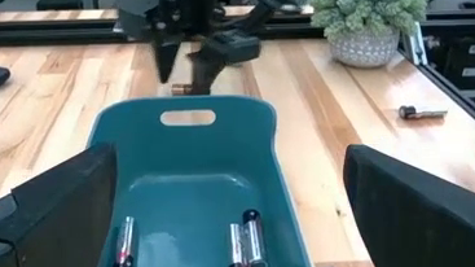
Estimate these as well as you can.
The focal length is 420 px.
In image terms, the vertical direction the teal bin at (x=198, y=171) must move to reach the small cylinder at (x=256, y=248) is down.
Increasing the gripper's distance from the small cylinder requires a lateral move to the left.
